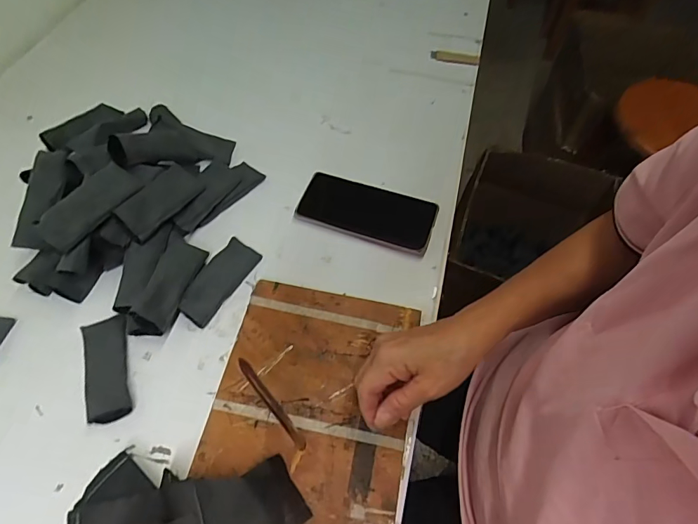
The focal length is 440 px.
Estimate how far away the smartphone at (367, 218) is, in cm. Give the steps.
Opposite edges: (302, 195), (431, 231)
Physical span parallel to the image plane: about 16.1 cm
Span in the image = sqrt((431 - 302)^2 + (231 - 195)^2) = 134 px
Distance = focal length * physical span / span in the image = 440 * 16.1 / 134 = 52.9 cm
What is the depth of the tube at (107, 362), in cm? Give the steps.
Opposite edges: (102, 320), (110, 422)
Physical span parallel to the image plane: about 9.8 cm
Span in the image = sqrt((110 - 102)^2 + (422 - 320)^2) = 102 px
Distance = focal length * physical span / span in the image = 440 * 9.8 / 102 = 42.3 cm
